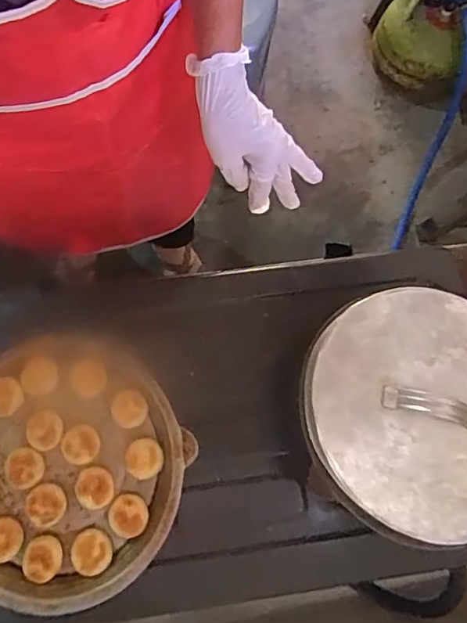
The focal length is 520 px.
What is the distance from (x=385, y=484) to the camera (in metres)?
0.599

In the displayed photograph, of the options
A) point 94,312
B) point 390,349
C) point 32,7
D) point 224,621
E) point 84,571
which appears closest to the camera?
point 32,7

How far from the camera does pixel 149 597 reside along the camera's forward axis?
99.1 cm

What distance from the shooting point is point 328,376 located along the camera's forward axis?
609 millimetres

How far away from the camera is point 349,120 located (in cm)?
132.5

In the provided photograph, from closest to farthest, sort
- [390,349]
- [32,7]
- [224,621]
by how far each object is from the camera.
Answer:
1. [32,7]
2. [390,349]
3. [224,621]

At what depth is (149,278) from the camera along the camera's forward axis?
3.899ft

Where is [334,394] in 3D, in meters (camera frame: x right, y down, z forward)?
(0.103, 0.082, 0.606)

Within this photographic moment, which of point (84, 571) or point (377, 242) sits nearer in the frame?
point (84, 571)

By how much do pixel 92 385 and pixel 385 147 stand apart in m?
1.057

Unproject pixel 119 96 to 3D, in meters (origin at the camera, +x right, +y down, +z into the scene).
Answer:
(-0.112, -0.212, 0.473)

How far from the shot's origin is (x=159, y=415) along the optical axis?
608mm

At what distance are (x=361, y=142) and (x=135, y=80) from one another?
0.964 metres

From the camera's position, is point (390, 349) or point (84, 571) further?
point (390, 349)

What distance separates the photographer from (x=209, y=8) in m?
0.409

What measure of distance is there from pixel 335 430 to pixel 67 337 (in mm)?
316

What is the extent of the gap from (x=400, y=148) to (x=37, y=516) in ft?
3.855

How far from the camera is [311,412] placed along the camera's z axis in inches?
23.90

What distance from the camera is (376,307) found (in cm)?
63.4

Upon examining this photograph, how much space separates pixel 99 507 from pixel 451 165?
118.4cm

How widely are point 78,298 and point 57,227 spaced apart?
515 mm

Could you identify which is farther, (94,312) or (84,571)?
(94,312)

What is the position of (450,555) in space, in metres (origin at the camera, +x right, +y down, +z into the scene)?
(0.260, 0.290, 0.754)
